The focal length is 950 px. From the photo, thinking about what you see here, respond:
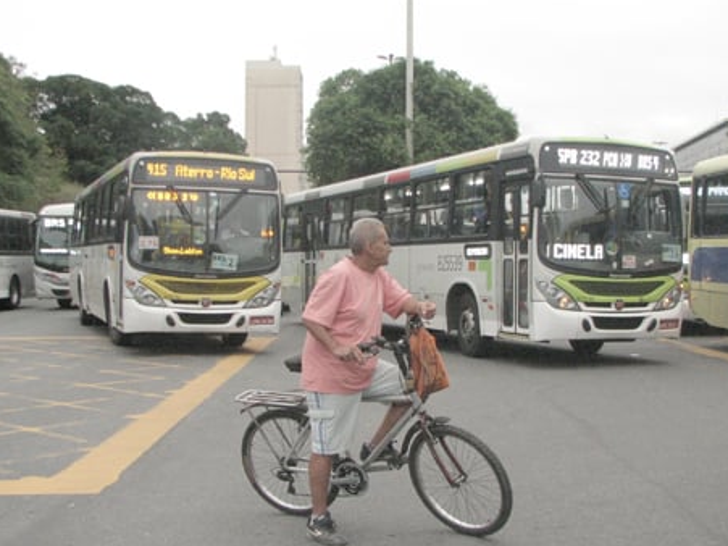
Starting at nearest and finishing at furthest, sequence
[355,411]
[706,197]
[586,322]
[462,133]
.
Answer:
1. [355,411]
2. [586,322]
3. [706,197]
4. [462,133]

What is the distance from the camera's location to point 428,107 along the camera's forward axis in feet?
148

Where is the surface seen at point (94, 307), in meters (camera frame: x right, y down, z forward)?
(-5.11, 0.66, 18.36)

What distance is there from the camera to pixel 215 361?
536 inches

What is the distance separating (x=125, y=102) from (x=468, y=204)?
63.3 metres

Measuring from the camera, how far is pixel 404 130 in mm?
33262

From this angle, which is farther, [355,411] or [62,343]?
[62,343]

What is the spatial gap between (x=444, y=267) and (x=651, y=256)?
331 centimetres

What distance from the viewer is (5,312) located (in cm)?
2694

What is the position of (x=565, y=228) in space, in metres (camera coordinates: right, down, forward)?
(2.59, -0.57, 12.15)

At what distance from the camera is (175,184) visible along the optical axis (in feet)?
46.5

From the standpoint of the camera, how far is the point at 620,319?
40.1 feet

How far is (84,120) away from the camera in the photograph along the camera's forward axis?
7143 centimetres

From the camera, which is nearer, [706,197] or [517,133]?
[706,197]

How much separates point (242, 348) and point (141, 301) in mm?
2294

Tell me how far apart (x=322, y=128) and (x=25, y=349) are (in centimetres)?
2165

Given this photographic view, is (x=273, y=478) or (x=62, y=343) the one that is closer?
(x=273, y=478)

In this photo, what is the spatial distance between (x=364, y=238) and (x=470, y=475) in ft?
4.43

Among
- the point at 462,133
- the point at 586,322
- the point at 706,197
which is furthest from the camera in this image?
the point at 462,133

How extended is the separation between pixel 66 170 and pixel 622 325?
5855 centimetres

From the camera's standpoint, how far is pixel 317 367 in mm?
4934

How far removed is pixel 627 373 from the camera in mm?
11816

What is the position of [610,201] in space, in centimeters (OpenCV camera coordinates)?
(321, -93, 1229)
